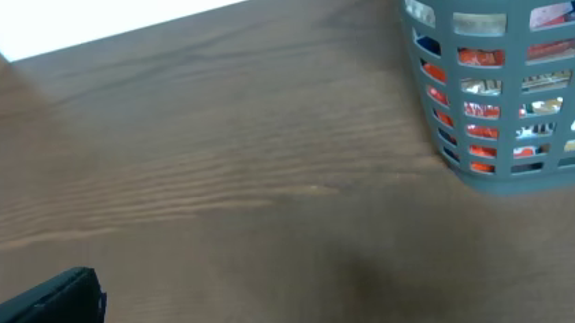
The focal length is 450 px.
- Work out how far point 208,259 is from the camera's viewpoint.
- 0.397 m
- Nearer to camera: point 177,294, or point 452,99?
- Point 452,99
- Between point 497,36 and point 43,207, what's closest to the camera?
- Point 497,36
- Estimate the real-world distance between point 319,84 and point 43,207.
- 0.330 m
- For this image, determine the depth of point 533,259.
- 0.312 m
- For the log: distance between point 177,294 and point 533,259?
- 0.281 m
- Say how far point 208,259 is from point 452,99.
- 0.248 m
